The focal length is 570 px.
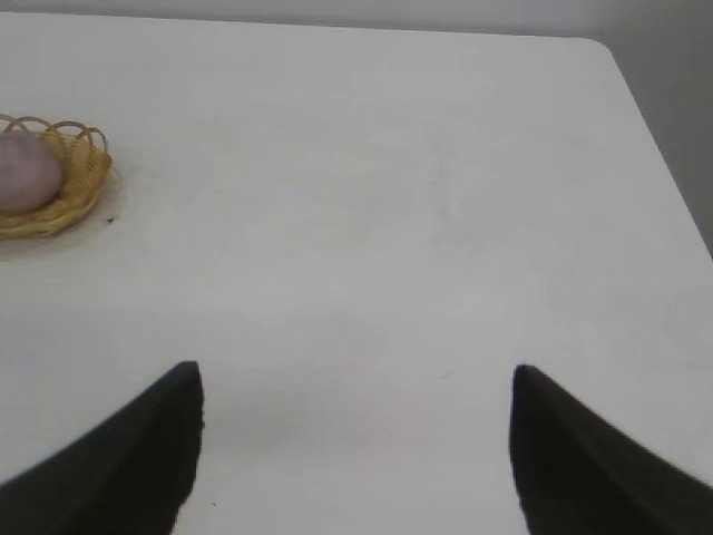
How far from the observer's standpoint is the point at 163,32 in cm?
61.6

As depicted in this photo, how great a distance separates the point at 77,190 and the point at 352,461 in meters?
0.286

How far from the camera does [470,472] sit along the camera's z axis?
1.089 ft

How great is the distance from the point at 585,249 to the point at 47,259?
1.324 ft

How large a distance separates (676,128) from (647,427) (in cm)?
46.2

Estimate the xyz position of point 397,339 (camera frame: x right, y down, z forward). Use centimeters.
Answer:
(2.5, 5.7, 38.7)

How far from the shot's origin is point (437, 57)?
0.621 meters

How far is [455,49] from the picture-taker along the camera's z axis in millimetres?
633

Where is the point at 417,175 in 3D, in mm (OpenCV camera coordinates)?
(50, -70, 496)

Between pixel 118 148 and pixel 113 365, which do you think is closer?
pixel 113 365

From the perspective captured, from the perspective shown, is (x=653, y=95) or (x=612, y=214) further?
(x=653, y=95)

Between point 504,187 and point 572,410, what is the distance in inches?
16.13

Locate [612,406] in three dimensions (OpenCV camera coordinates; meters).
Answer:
(0.159, 0.095, 0.364)

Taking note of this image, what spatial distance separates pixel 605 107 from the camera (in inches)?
22.73

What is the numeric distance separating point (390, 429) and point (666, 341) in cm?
20.5

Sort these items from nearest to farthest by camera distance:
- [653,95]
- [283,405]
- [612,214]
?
[283,405]
[612,214]
[653,95]

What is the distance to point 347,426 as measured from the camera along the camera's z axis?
345 millimetres

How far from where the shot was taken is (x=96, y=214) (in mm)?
445

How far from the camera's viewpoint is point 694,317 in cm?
41.4

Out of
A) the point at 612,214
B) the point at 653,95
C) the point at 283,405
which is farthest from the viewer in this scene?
the point at 653,95

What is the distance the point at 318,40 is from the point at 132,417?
59.5cm

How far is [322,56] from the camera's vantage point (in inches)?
23.94

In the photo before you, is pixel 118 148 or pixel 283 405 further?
pixel 118 148
